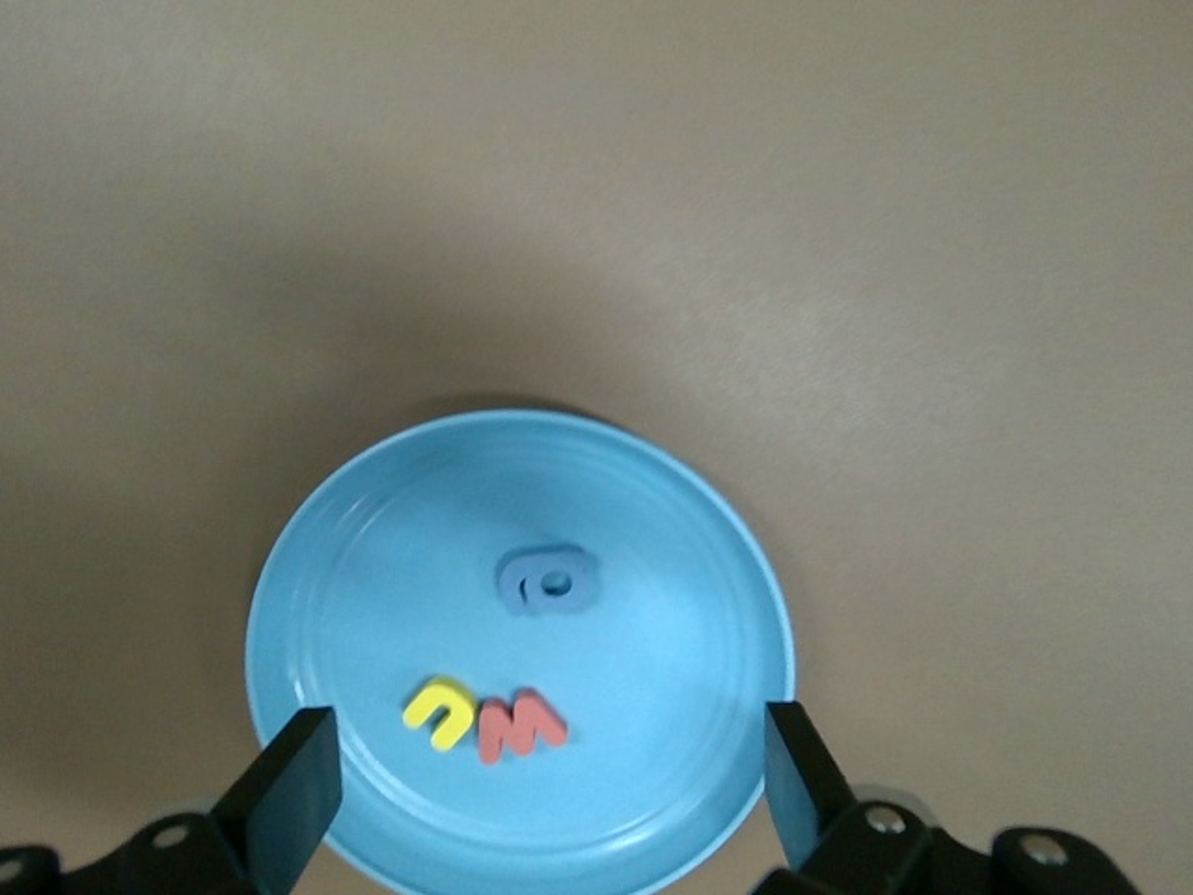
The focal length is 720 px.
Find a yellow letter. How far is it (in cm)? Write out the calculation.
Pixel: (444, 702)
Edges: (418, 693), (467, 732)
Size in pixels = √((467 - 418)² + (732 - 693)²) = 63 px
Actual size ≈ 2.4 cm
Distance from the camera = focal length · actual size / size in pixels = 720 · 2.4 / 63 = 27.4 cm
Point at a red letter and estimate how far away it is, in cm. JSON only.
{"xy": [517, 726], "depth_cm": 27.5}
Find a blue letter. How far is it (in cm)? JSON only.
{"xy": [550, 582], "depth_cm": 26.8}
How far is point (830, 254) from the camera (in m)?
0.254
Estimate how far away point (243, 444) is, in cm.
26.8
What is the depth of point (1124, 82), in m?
0.243
